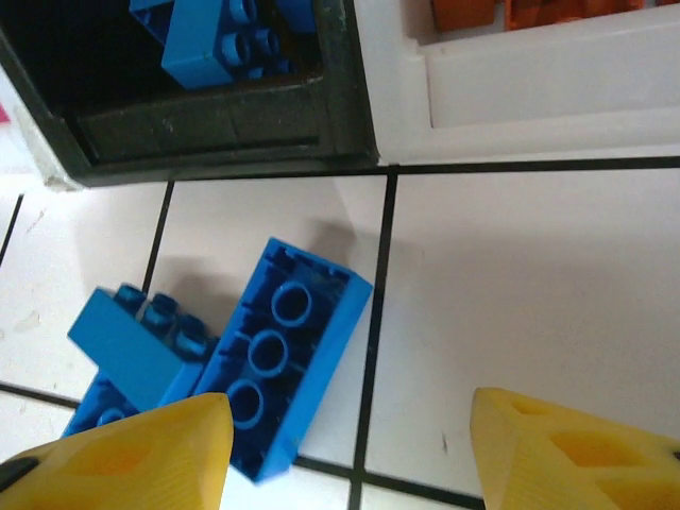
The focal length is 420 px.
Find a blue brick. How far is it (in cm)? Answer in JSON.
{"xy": [289, 329], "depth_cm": 12.7}
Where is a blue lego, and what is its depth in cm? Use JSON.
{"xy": [152, 350], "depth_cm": 12.5}
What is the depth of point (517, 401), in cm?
8.2
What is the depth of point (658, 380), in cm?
10.7
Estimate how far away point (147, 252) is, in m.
0.178
